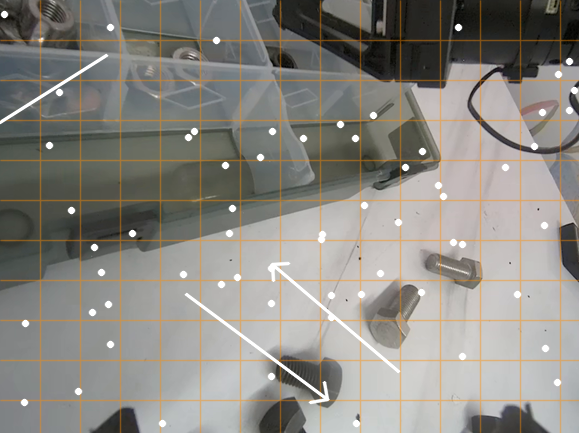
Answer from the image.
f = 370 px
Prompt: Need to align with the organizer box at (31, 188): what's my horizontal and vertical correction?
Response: left by 127 mm / up by 27 mm

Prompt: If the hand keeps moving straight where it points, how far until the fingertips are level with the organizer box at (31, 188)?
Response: 92 mm

